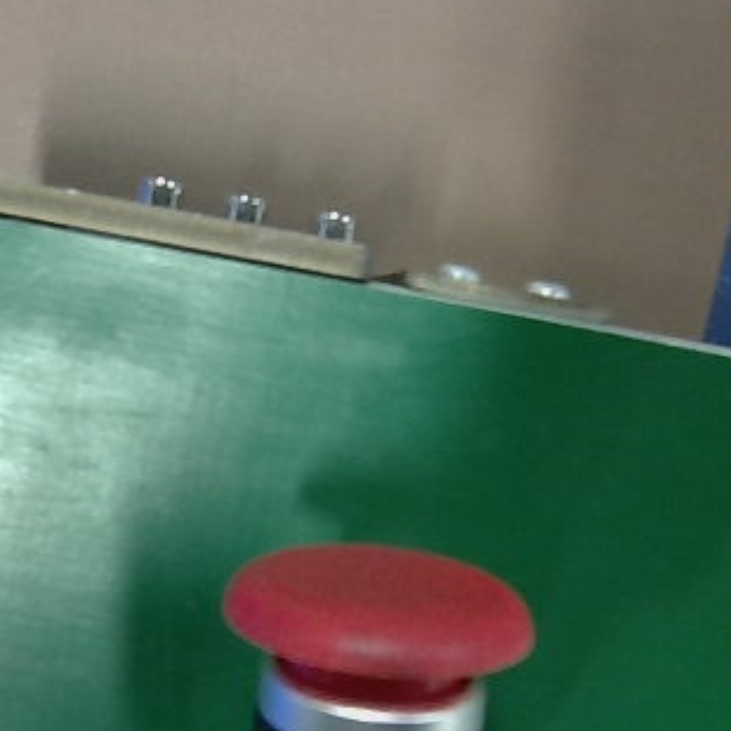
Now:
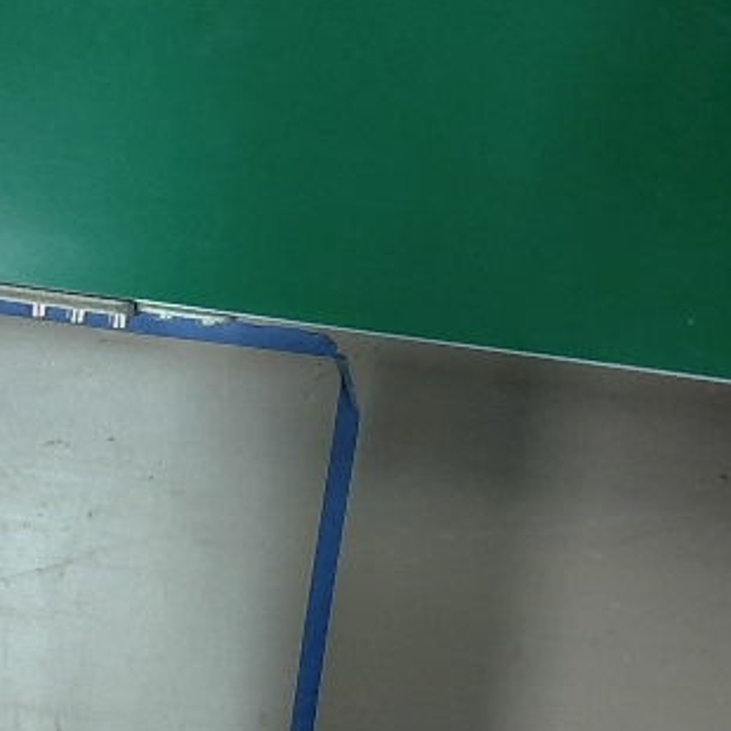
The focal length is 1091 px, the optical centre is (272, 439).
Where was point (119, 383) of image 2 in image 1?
out of view
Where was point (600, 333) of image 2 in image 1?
out of view
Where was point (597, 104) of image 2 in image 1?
out of view
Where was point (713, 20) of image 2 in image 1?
out of view
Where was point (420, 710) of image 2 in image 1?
out of view
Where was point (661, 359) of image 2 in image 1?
out of view
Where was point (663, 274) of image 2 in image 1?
out of view
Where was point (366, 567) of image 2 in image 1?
out of view
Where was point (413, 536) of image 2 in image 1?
out of view
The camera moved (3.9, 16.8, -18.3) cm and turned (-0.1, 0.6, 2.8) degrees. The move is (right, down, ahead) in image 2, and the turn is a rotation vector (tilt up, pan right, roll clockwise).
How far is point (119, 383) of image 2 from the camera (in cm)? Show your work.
Same point in image 1: out of view, so can't triangulate
Depth by eye ~ 45.1 cm
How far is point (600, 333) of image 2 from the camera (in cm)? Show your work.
Same point in image 1: out of view, so can't triangulate
Depth by eye ~ 37.9 cm
